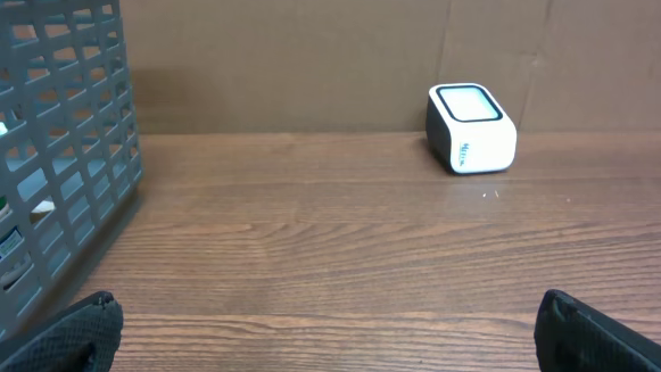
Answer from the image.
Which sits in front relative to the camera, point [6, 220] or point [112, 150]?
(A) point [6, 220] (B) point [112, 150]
A
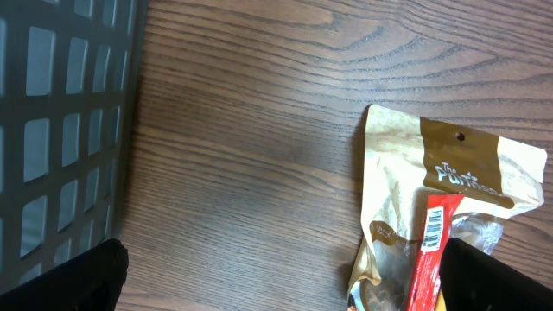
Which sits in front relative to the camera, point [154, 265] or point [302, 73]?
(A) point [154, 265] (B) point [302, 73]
B
